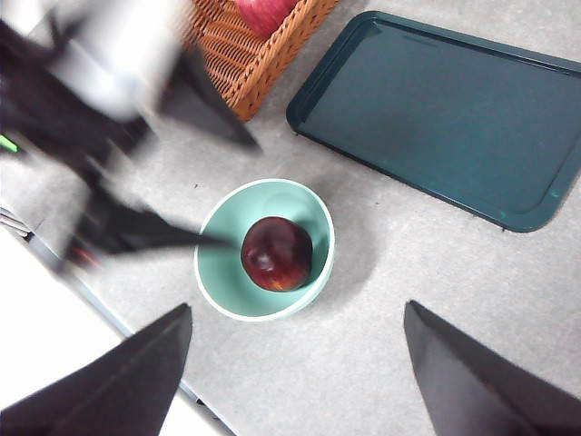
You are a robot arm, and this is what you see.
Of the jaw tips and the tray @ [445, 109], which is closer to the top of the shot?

the tray @ [445, 109]

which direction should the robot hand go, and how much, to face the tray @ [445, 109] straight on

right: 0.136 meters; up: 0.027 meters

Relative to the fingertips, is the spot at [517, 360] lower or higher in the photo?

lower

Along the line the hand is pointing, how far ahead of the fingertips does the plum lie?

0.171 meters

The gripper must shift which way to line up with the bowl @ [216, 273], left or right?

left

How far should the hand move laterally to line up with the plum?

left: 0.016 meters

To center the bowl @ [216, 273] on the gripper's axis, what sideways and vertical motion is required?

left: 0.067 meters; down: 0.093 meters

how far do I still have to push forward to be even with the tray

0.287 meters

